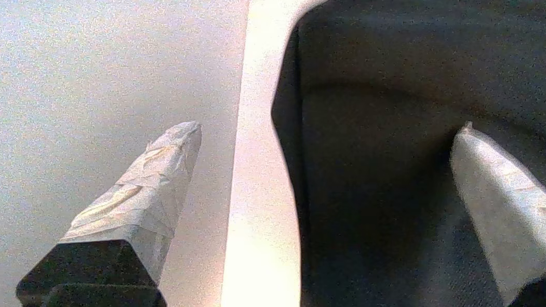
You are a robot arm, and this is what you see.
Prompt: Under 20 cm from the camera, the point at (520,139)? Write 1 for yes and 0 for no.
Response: 1

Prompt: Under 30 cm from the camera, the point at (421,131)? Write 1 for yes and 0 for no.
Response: 1

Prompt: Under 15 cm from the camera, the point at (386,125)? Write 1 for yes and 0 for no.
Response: 1

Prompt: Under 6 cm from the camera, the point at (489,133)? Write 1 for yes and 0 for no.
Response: 0

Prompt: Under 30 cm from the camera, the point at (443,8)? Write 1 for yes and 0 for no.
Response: 1

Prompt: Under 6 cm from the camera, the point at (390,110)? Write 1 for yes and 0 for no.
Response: 0

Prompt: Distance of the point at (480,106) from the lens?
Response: Roughly 10.8 cm

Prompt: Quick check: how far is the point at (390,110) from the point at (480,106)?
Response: Roughly 3.0 cm

